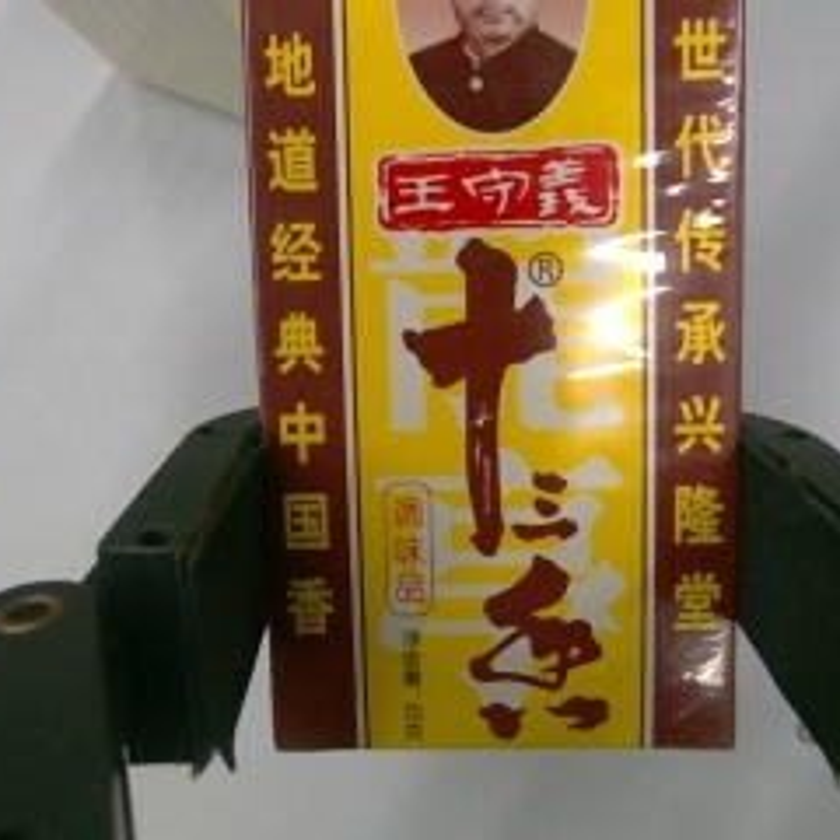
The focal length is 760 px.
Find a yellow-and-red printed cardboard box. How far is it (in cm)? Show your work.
Pixel: (498, 138)
Edges: (260, 374), (736, 374)
Size in the image = 736 - 260 = 476 px
True size ≈ 5.2 cm
Distance = focal length × true size / size in the image = 760 × 5.2 / 476 = 8.3 cm
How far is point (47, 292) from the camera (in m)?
0.258
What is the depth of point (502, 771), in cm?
16.6
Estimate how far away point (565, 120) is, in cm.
8.0
